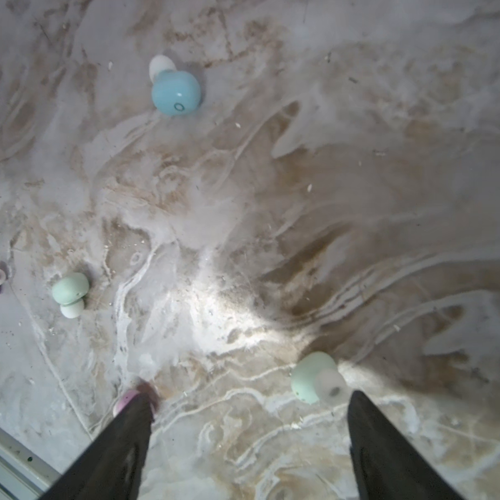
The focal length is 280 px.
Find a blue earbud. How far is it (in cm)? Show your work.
Position in the image: (176, 93)
Edges: (172, 61), (178, 114)
Apparent span = sqrt((178 - 172)**2 + (114 - 61)**2) = 53 px
True span ~ 2.4 cm
Distance = focal length * true span / apparent span = 280 * 2.4 / 53 = 12.7 cm
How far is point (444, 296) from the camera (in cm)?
10.3
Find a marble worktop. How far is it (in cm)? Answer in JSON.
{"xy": [461, 216], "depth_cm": 9.7}
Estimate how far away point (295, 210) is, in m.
0.12
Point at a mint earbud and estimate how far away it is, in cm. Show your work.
Position in the image: (313, 381)
Edges: (296, 395), (339, 371)
Apparent span = sqrt((339 - 296)**2 + (395 - 371)**2) = 49 px
True span ~ 2.1 cm
Distance = focal length * true span / apparent span = 280 * 2.1 / 49 = 12.0 cm
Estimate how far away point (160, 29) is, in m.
0.13
